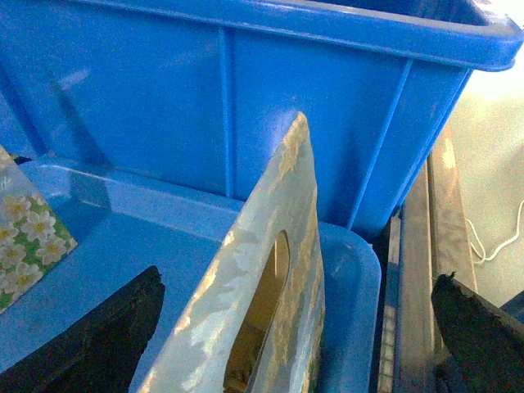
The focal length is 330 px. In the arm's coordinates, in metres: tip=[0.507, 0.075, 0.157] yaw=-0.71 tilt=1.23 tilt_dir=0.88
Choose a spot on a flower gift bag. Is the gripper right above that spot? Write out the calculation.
Flower gift bag: pixel (35, 239)
Going straight down, the gripper lands at: (295, 294)
Error right in the picture ≈ -0.179 m
Error up in the picture ≈ 0.077 m
Picture right, in the arm's axes = (cos(yaw), sin(yaw)) = (cos(-0.71), sin(-0.71)) = (0.758, -0.652)
Picture up, in the arm's axes = (-sin(yaw), cos(yaw)) = (0.652, 0.758)
Move = error right × picture right + error up × picture up = -0.179 × (0.758, -0.652) + 0.077 × (0.652, 0.758) = (-0.085, 0.175) m
Goal = tip + move = (0.507, 0.075) + (-0.085, 0.175) = (0.422, 0.250) m
Distance to move = √((-0.085)² + 0.175²) = 0.195 m
Lined up (within 0.02 m)? 0.195 ≥ 0.02, so no
